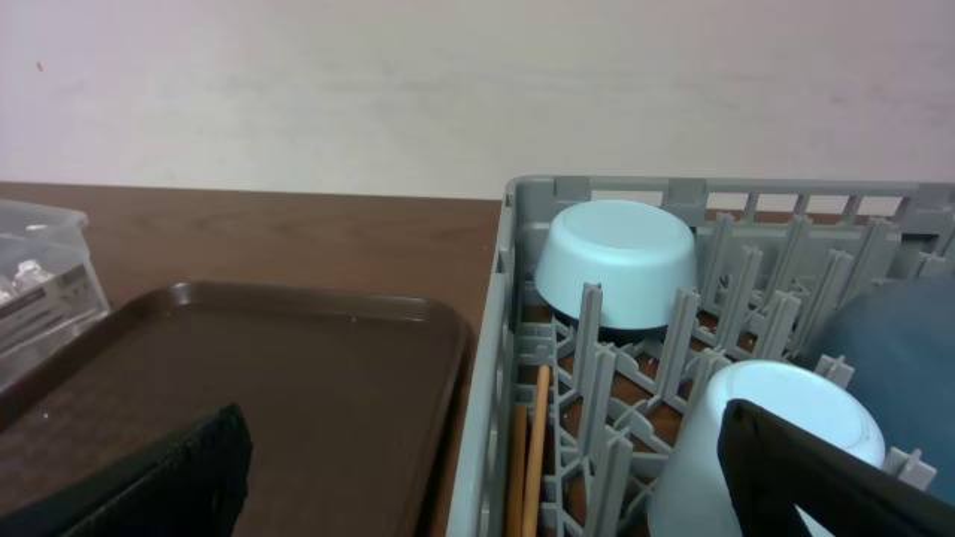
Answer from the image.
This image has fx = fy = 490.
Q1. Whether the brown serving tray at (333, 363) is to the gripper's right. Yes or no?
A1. No

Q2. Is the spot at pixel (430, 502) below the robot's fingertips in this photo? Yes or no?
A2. Yes

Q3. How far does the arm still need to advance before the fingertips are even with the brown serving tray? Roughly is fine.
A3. 23 centimeters

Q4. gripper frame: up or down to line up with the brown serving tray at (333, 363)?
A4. Down

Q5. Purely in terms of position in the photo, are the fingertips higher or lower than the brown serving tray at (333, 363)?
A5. Lower

